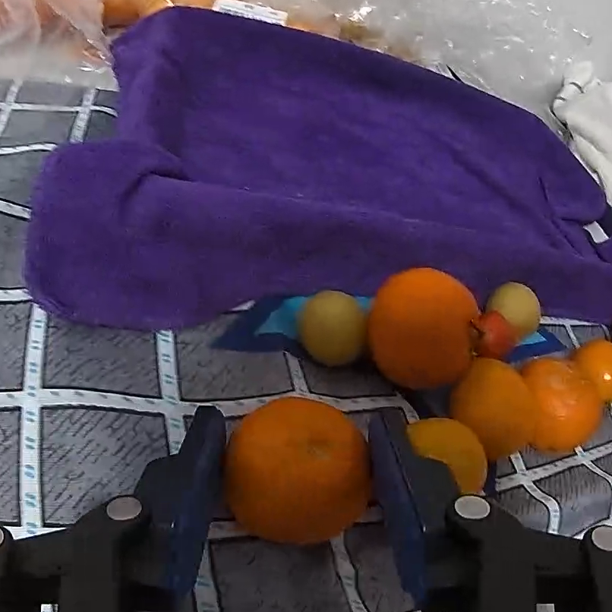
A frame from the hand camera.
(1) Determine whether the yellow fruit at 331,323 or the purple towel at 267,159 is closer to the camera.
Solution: yellow fruit
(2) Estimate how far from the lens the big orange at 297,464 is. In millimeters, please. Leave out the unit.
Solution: 97
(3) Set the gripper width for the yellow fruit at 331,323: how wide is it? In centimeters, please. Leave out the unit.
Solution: 2.3
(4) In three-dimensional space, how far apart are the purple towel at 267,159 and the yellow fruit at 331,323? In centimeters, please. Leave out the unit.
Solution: 10.8
